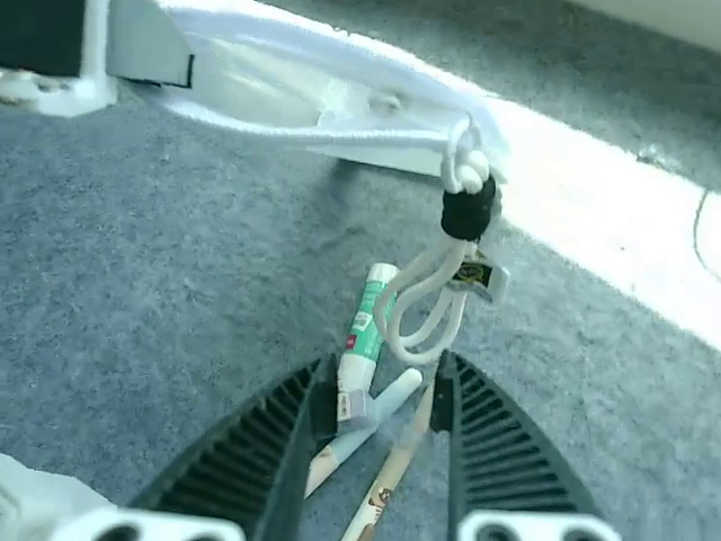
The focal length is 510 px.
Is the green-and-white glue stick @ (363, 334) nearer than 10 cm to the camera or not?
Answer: nope
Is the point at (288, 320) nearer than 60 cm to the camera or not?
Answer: yep
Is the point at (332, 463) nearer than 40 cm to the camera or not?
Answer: yep
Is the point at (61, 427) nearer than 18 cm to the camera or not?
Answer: nope
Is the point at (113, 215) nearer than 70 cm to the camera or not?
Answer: yep
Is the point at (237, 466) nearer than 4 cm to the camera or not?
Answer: nope
